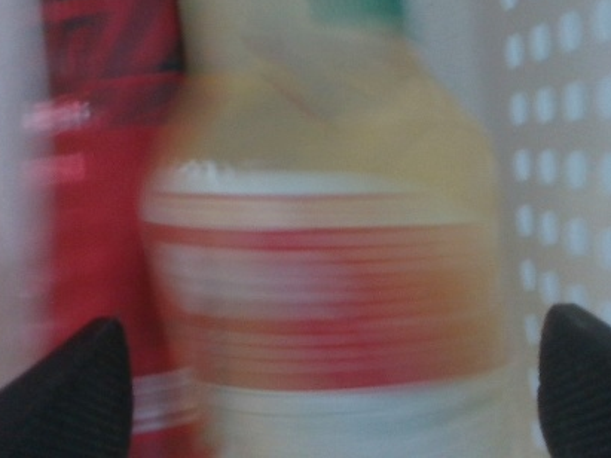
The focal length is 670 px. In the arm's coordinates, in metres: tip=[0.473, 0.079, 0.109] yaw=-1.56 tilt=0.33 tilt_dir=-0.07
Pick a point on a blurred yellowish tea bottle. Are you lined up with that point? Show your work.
Blurred yellowish tea bottle: at (326, 265)
Going straight down, the gripper lands at: (327, 297)
Error right in the picture ≈ 0.000 m
Error up in the picture ≈ 0.008 m
Picture right, in the arm's axes = (cos(yaw), sin(yaw)) = (cos(-1.56), sin(-1.56)) = (0.011, -1.000)
Picture up, in the arm's axes = (-sin(yaw), cos(yaw)) = (1.000, 0.011)
Move = error right × picture right + error up × picture up = 0.000 × (0.011, -1.000) + 0.008 × (1.000, 0.011) = (0.008, 0.000) m
Goal = tip + move = (0.473, 0.079) + (0.008, 0.000) = (0.481, 0.079) m
Distance to move = √(0.008² + 0.000²) = 0.008 m
Lined up (within 0.02 m)? 0.008 < 0.02, so yes
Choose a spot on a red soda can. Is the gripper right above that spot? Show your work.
Red soda can: at (97, 131)
Going straight down, the gripper lands at: (327, 297)
Error right in the picture ≈ -0.053 m
Error up in the picture ≈ 0.044 m
Picture right, in the arm's axes = (cos(yaw), sin(yaw)) = (cos(-1.56), sin(-1.56)) = (0.011, -1.000)
Picture up, in the arm's axes = (-sin(yaw), cos(yaw)) = (1.000, 0.011)
Move = error right × picture right + error up × picture up = -0.053 × (0.011, -1.000) + 0.044 × (1.000, 0.011) = (0.043, 0.053) m
Goal = tip + move = (0.473, 0.079) + (0.043, 0.053) = (0.516, 0.132) m
Distance to move = √(0.043² + 0.053²) = 0.068 m
Lined up (within 0.02 m)? 0.068 ≥ 0.02, so no
